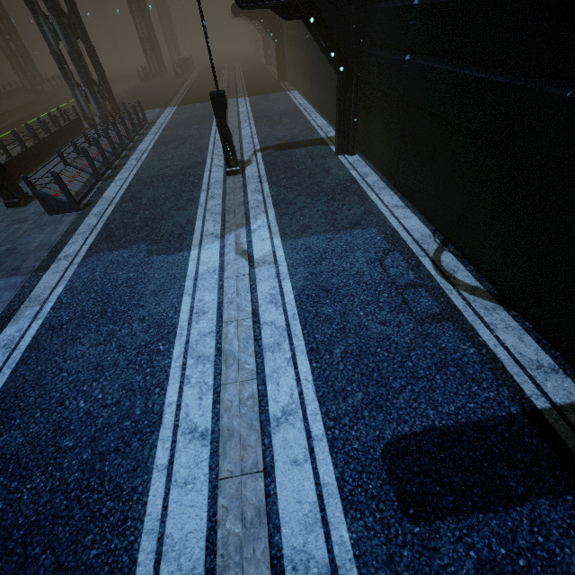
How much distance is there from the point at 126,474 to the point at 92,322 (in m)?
3.17

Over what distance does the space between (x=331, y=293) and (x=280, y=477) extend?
3.20m

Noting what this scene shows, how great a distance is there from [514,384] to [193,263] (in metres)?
6.31

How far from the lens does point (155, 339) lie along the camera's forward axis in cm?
518

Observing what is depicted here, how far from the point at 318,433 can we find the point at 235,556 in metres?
1.51

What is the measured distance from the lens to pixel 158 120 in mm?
17594

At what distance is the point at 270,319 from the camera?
528 centimetres

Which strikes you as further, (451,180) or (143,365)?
(451,180)

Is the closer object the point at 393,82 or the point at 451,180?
the point at 451,180

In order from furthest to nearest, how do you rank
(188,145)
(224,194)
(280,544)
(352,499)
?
(188,145)
(224,194)
(352,499)
(280,544)

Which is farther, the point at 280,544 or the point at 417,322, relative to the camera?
the point at 417,322

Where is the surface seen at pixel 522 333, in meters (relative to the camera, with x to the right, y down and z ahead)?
(3.76, 0.74, 4.60)

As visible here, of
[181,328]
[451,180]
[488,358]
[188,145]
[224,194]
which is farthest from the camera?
[188,145]

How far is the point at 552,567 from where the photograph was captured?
2736 millimetres

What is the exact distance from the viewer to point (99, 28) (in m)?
55.7

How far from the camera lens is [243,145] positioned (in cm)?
1286

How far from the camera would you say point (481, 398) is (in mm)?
3928

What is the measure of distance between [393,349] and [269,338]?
2063 millimetres

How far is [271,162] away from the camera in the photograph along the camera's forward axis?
36.0 feet

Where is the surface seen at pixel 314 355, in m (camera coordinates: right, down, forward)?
(0.43, 1.10, 4.65)

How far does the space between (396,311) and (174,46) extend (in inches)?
2134

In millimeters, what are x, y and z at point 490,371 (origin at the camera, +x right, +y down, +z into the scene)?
(2967, 1225, 4191)

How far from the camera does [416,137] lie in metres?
7.04
